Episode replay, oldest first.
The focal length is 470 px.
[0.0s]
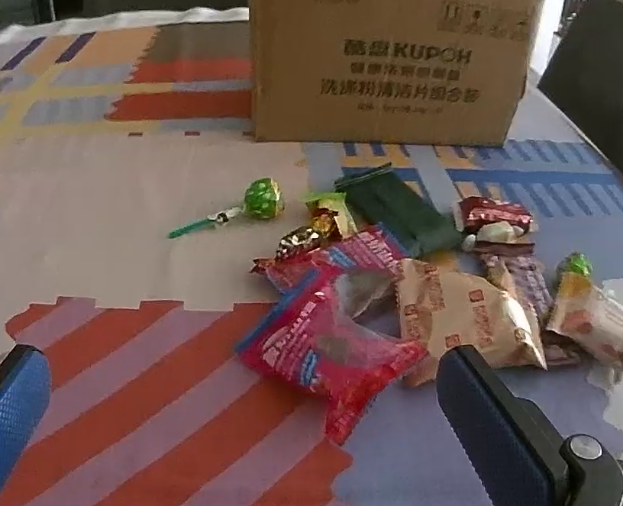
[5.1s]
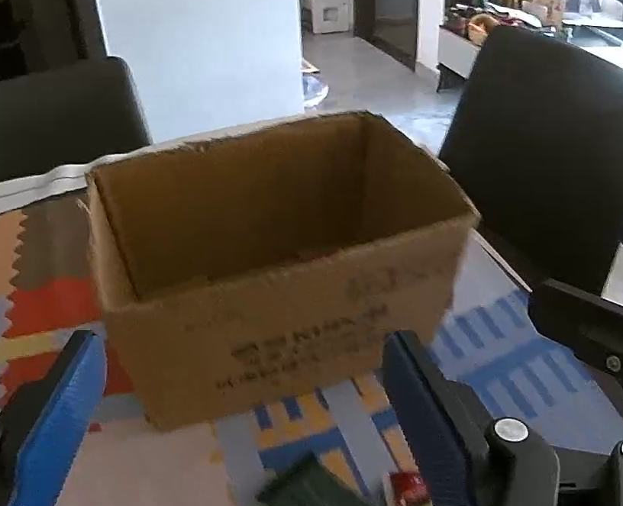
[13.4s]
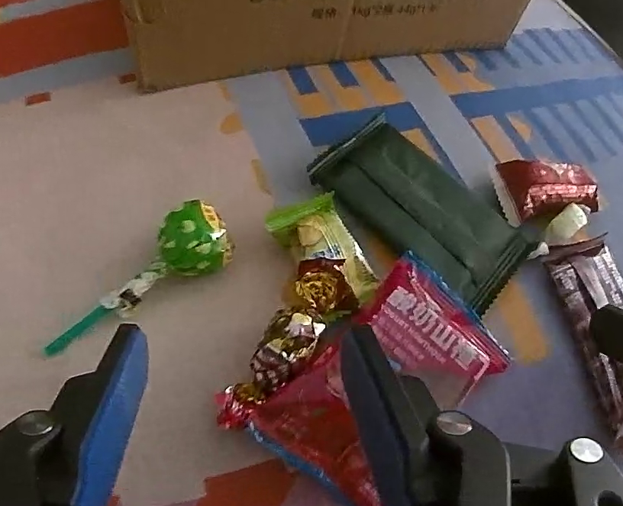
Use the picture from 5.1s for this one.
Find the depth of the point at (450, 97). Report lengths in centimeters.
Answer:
255.2 cm
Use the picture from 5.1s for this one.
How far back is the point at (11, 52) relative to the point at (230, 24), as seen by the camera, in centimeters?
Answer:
119.9 cm
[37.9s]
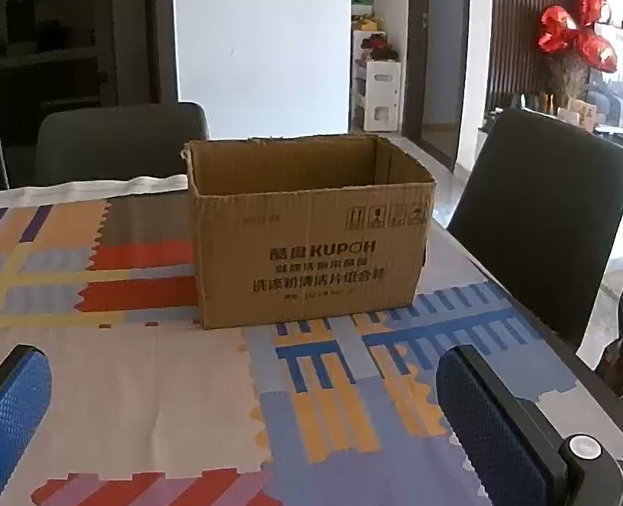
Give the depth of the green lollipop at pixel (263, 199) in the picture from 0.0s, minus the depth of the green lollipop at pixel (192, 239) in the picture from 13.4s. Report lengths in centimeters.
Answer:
14.5 cm
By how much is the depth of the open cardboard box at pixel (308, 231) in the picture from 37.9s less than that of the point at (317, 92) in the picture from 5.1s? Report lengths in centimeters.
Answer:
154.3 cm
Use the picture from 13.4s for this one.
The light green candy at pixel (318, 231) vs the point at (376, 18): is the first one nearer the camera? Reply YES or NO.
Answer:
YES
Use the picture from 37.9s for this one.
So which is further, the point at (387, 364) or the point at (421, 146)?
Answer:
The point at (421, 146)
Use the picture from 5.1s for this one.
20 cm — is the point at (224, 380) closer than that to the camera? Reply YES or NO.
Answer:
NO
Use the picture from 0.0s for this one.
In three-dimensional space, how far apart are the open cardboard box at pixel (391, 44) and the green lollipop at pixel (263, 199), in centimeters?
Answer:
15.4 cm
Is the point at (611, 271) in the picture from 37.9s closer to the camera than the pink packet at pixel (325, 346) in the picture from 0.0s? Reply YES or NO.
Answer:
NO
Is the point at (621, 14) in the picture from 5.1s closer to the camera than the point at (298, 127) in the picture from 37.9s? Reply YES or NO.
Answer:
NO
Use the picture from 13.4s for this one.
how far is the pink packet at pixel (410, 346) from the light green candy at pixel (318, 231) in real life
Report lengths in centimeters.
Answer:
5.0 cm
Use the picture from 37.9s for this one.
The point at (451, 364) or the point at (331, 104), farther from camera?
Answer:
The point at (331, 104)
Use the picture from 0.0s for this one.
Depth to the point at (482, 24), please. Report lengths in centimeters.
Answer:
31.1 cm
